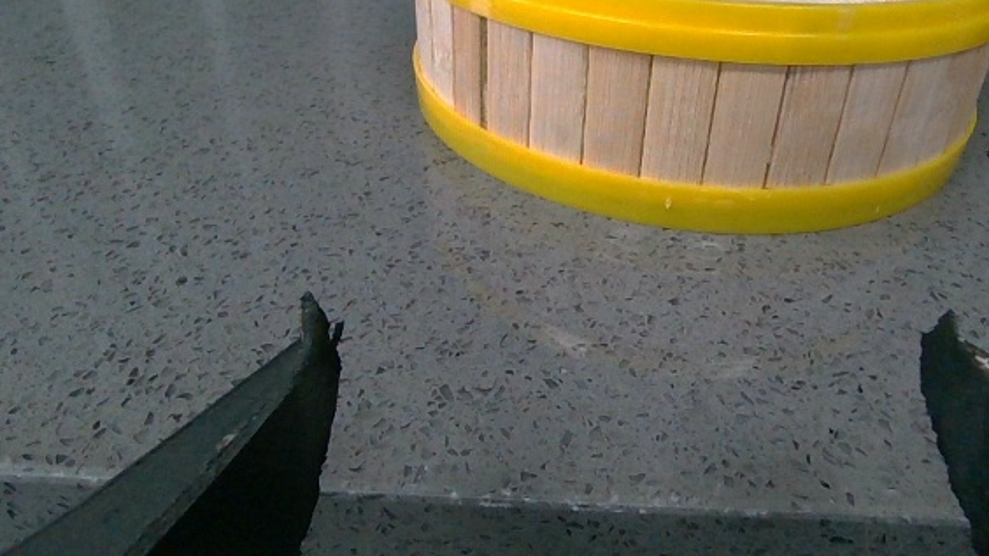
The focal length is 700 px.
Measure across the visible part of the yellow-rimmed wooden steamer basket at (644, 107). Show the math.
Physical size ≈ 18.1 cm
Edges: (418, 29), (980, 80)
Size in pixels = sqrt((980 - 418)^2 + (80 - 29)^2) = 564 px
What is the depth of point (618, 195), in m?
0.209
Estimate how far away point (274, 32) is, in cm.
34.1
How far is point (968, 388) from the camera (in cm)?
8.9
